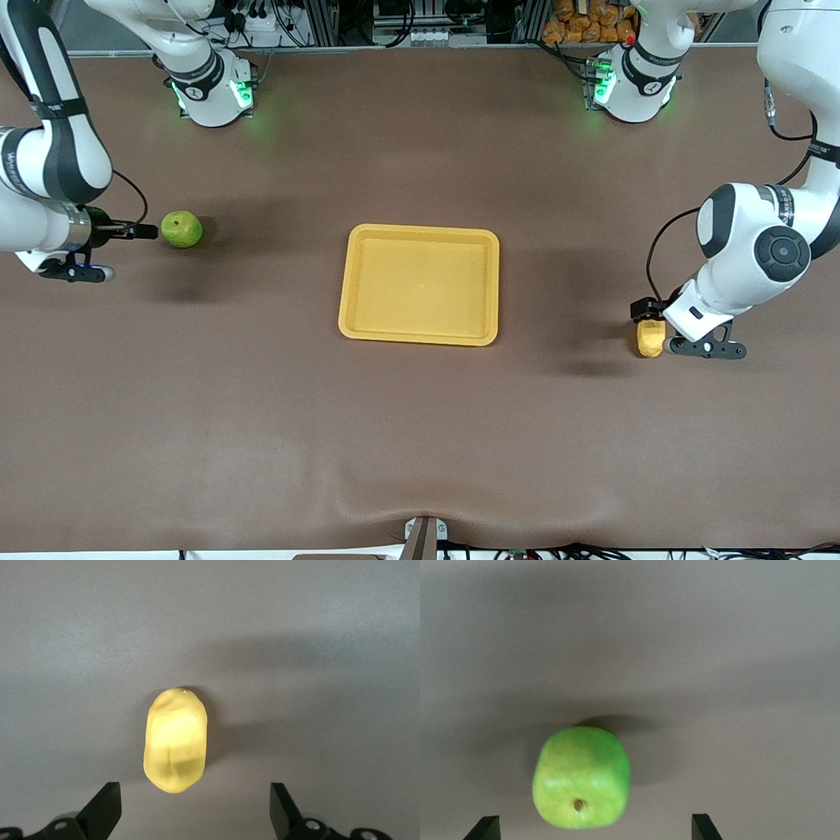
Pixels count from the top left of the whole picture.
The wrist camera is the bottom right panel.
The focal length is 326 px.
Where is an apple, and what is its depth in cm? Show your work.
Pixel: (581, 777)
Edges: (581, 727), (581, 829)
Apparent size = 829 - 727 = 102 px
Actual size: about 8.0 cm
Depth = focal length * actual size / apparent size = 326 * 8.0 / 102 = 25.6 cm
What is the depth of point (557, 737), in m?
0.261
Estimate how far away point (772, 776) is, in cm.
30.8
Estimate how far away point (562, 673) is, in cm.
25.9
